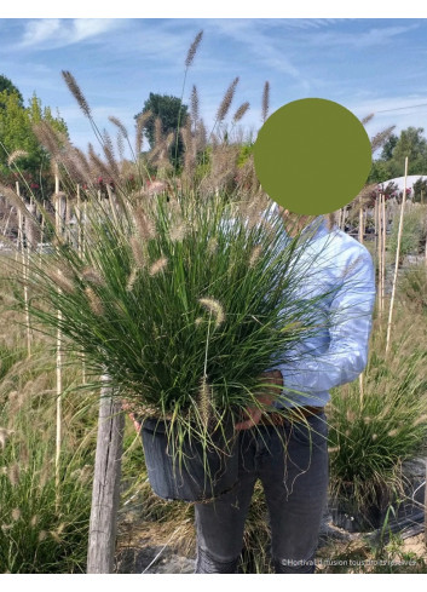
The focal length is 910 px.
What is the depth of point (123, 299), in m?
2.10
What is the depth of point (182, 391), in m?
2.15
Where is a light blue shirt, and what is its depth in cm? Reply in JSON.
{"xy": [340, 312], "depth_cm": 239.0}
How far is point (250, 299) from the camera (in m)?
2.14
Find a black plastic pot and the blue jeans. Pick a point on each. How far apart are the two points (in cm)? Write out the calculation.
Black plastic pot: pixel (188, 465), depth ≈ 223.5 cm
Blue jeans: pixel (283, 496), depth ≈ 261.6 cm
Difference across the image ≈ 31.0 cm
Depth difference = 261.6 - 223.5 = 38.1 cm
Distance = √(difference across the image² + depth difference²) = √(31.0² + 38.1²) = 49.1 cm
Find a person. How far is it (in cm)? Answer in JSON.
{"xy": [296, 441], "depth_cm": 259.4}
